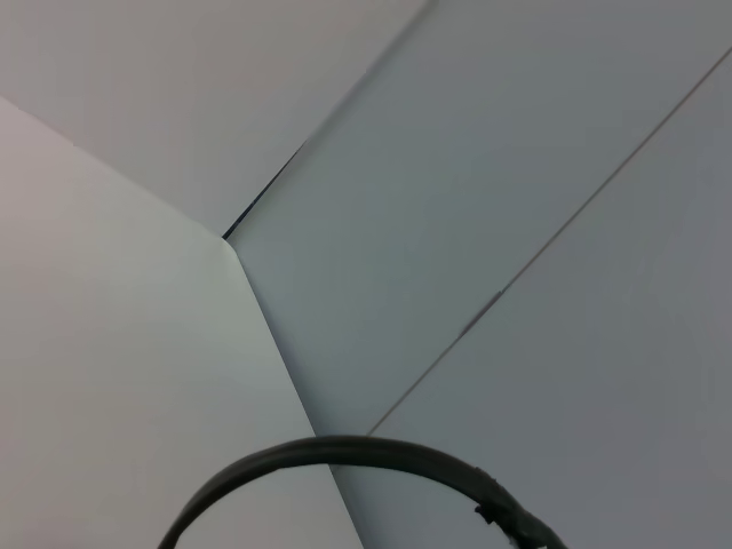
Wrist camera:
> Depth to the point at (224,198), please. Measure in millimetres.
I'd estimate 833 millimetres.
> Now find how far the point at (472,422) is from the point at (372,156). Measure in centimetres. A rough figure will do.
roughly 34 centimetres
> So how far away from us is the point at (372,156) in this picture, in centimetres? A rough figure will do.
Close to 74 centimetres.
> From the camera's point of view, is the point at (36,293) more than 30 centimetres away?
Yes.
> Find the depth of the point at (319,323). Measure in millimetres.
About 679 millimetres.
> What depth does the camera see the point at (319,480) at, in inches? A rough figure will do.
It's roughly 21 inches from the lens.
